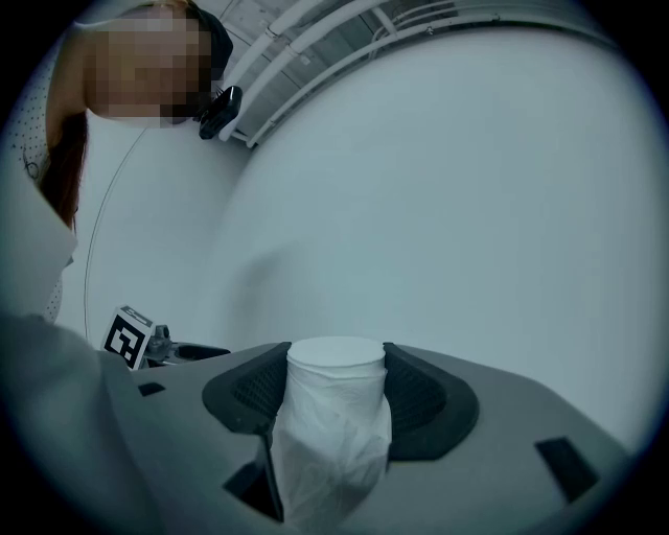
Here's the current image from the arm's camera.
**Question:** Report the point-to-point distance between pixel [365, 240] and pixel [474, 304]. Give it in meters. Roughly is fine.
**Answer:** about 0.14 m

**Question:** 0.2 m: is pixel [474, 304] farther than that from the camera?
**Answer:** no

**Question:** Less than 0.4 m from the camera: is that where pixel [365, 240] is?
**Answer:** yes

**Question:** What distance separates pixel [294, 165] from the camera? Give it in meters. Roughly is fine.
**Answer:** about 0.42 m

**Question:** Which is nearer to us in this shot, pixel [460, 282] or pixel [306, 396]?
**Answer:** pixel [306, 396]

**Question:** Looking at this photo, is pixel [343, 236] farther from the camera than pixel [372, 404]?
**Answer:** yes

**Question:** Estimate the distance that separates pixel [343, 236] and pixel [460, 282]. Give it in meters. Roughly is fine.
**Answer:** about 0.15 m

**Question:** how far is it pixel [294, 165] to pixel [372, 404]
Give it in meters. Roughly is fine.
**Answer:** about 0.53 m

